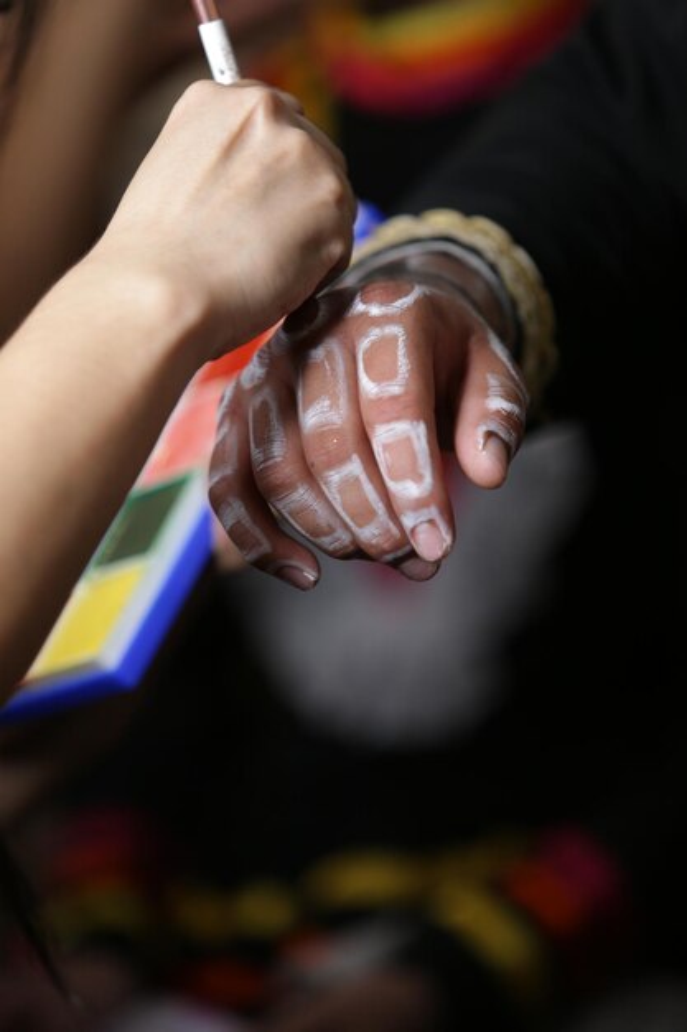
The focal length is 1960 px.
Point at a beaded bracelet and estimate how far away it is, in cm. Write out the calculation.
Location: (501, 269)
Opposite edges: (402, 215), (556, 348)
Span in pixels = √((556 − 402)² + (348 − 215)²) = 203 px
Real span ≈ 7.7 cm
Depth = focal length × real span / span in pixels = 1960 × 7.7 / 203 = 74.3 cm
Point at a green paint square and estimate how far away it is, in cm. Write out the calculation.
Location: (139, 523)
Opposite edges: (98, 567), (180, 477)
Span in pixels = √((180 − 98)² + (567 − 477)²) = 122 px
Real span ≈ 4.5 cm
Depth = focal length × real span / span in pixels = 1960 × 4.5 / 122 = 72.3 cm
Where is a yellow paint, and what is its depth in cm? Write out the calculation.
Location: (88, 622)
Opposite edges: (30, 681), (137, 562)
Span in pixels = √((137 − 30)² + (681 − 562)²) = 160 px
Real span ≈ 5.5 cm
Depth = focal length × real span / span in pixels = 1960 × 5.5 / 160 = 67.4 cm
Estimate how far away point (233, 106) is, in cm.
59.5
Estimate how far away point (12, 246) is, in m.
0.688
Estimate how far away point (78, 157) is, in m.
0.707
